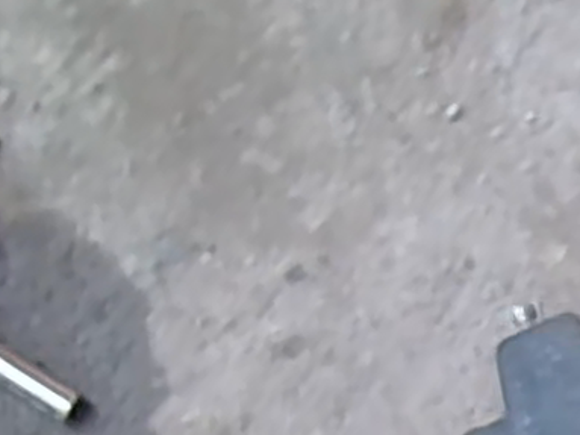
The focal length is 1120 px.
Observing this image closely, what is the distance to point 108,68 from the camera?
640 mm

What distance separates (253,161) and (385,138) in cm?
7.7

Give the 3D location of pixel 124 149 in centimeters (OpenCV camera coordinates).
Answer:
(-9.3, -3.8, 62.6)

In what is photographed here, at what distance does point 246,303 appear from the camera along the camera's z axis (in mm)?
597

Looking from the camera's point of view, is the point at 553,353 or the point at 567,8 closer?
the point at 553,353

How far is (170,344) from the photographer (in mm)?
588

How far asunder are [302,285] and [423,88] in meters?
0.143

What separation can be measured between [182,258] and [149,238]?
21mm

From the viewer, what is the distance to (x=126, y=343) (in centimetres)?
58.9

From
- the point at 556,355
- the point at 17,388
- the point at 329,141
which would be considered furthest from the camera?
the point at 329,141

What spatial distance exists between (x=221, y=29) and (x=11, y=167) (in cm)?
14.5

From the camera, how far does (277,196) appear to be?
24.46 inches

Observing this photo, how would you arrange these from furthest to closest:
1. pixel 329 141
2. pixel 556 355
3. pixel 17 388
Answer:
pixel 329 141 > pixel 17 388 > pixel 556 355

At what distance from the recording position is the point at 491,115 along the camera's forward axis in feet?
2.145

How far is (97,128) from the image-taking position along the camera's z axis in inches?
24.84

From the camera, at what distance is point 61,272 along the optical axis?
60.0 cm

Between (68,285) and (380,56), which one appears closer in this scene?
(68,285)

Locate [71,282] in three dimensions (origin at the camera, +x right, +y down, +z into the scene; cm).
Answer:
(-11.7, 3.5, 59.8)

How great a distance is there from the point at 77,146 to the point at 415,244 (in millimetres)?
196

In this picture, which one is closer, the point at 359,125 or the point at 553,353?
the point at 553,353

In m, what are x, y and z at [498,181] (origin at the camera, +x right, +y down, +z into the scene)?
(0.118, -0.021, 0.638)

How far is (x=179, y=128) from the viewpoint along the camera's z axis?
0.630 meters

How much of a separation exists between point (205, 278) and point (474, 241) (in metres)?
0.150
